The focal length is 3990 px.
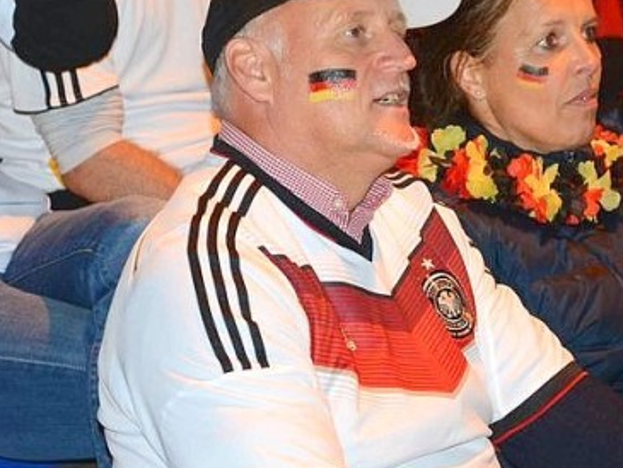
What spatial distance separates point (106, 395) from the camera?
4.63 meters

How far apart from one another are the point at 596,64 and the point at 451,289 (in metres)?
1.26

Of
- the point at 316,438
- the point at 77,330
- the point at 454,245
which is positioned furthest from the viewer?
the point at 77,330

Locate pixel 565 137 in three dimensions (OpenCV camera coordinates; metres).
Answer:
(0.39, -0.15, 6.15)

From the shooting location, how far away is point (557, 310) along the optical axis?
18.7ft

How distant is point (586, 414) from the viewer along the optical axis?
16.5ft

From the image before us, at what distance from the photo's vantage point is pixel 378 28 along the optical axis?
16.3ft

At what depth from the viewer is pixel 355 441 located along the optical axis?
4.48 meters

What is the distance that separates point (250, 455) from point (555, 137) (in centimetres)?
209

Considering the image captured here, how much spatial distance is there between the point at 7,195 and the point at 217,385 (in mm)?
2494

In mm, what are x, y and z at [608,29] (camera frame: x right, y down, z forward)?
(650, -446, 8715)

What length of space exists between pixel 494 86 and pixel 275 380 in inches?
80.3

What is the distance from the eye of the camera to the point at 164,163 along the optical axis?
7.24 m

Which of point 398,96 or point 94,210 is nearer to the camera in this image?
point 398,96

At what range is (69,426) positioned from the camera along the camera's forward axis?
239 inches

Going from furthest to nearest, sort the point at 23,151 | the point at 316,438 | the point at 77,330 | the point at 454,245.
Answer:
the point at 23,151
the point at 77,330
the point at 454,245
the point at 316,438

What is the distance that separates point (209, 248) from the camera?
4.40 m

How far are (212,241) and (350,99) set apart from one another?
48 centimetres

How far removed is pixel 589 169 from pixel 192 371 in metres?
1.89

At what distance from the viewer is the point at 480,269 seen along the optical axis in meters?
5.14

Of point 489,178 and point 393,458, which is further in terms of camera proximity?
point 489,178

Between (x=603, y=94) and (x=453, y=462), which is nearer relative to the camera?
(x=453, y=462)

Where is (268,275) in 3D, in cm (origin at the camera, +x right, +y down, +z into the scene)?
(-5, 5, 445)
